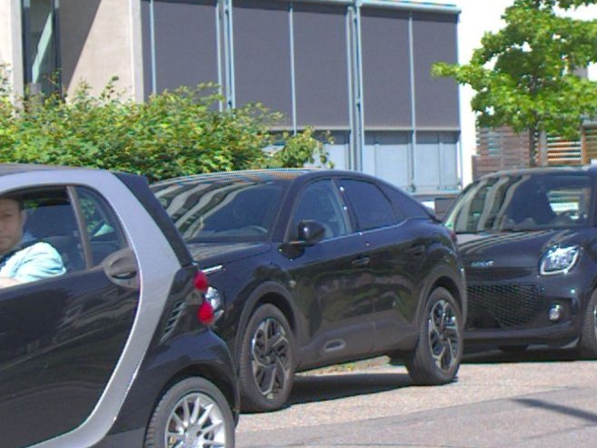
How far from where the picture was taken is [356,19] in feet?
146

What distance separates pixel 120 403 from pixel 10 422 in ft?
2.02

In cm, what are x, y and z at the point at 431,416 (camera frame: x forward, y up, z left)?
(1666, -102, -71)

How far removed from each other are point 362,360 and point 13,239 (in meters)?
9.33

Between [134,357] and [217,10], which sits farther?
[217,10]

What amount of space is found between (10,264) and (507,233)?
38.8 feet

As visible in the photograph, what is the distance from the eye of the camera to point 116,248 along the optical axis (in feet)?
45.1

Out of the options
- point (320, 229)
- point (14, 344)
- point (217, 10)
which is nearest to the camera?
point (14, 344)

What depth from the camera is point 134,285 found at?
1370 cm

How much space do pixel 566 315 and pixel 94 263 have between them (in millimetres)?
11141

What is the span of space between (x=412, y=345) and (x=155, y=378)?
33.4ft

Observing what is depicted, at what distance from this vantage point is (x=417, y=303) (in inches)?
821

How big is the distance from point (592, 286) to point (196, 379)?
1058cm

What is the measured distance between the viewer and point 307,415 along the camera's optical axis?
17000mm

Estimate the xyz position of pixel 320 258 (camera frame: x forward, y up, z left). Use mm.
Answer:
(19666, -215, -137)

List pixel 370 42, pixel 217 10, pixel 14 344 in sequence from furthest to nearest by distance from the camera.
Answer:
pixel 370 42 → pixel 217 10 → pixel 14 344

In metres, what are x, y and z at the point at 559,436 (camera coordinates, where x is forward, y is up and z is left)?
(15.55, -1.05, -1.29)

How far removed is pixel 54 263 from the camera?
13.4m

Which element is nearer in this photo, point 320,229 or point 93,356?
point 93,356

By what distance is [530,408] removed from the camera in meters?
17.4

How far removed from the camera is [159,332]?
13.9 meters

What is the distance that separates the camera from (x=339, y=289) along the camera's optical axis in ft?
65.1
